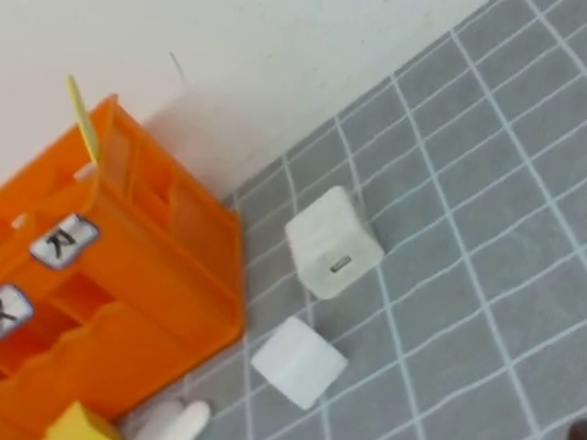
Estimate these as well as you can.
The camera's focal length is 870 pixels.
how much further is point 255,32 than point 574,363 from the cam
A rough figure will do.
25 centimetres
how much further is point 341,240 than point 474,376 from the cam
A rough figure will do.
9 centimetres
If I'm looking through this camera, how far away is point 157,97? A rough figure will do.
66 centimetres
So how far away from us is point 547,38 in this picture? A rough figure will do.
58 centimetres
